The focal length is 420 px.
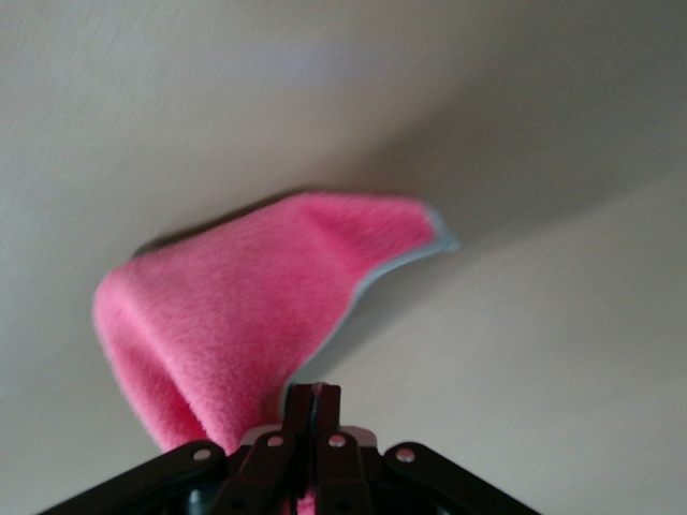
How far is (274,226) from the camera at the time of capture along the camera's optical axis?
188mm

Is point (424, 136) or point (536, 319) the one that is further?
point (536, 319)

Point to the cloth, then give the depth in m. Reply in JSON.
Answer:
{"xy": [248, 311], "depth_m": 0.179}

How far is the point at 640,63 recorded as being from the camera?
0.16 m

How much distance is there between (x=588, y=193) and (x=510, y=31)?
0.09m

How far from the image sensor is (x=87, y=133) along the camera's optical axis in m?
0.17

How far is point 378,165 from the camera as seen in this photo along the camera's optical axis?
180 millimetres

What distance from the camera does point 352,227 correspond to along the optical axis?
187 millimetres

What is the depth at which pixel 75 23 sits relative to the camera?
144mm

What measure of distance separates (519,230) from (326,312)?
0.10 m

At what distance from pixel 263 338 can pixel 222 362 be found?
0.064 ft

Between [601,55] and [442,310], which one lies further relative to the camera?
[442,310]

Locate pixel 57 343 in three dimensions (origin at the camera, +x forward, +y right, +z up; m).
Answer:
(0.241, -0.169, -0.050)

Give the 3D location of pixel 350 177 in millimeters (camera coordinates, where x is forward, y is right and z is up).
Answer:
(183, 2, 36)

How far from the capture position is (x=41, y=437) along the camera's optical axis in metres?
0.30

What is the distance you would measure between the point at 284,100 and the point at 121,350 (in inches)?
5.31

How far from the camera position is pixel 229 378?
162mm

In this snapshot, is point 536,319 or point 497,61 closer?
point 497,61
